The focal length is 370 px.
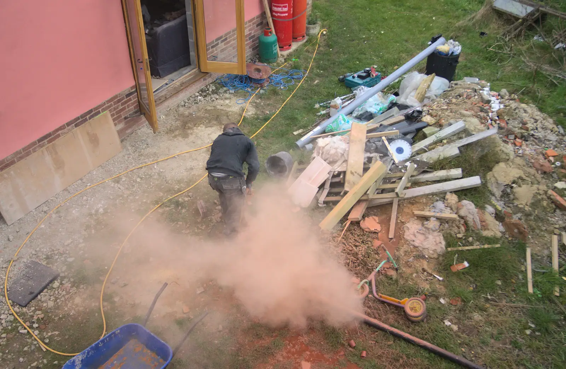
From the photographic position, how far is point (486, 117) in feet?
21.3

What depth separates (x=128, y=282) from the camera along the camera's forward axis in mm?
4629

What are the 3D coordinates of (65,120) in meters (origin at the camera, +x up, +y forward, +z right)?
(0.97, 5.64, -3.30)

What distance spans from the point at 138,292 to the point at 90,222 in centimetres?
152

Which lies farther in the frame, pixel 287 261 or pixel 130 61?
pixel 130 61

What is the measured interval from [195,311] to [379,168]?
3212 mm

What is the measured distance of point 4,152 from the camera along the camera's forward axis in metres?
4.95

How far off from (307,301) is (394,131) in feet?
10.7

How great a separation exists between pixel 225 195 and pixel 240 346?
1859 millimetres

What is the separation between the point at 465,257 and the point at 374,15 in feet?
28.5

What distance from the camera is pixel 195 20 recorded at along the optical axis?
7.69m

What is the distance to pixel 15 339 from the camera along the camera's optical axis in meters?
4.05

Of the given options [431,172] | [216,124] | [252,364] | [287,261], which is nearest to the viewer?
[252,364]

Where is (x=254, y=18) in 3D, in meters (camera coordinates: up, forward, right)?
(4.04, 9.05, -0.69)

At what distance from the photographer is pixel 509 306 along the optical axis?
4.48 m

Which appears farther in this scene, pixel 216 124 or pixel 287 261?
pixel 216 124

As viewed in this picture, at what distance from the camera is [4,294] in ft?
14.5

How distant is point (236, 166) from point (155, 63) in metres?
4.34

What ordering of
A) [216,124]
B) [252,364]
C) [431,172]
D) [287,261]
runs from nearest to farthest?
[252,364]
[287,261]
[431,172]
[216,124]

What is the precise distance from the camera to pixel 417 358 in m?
3.96

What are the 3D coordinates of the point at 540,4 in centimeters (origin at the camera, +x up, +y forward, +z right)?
(454, 934, 648)

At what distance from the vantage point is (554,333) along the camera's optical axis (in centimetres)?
423
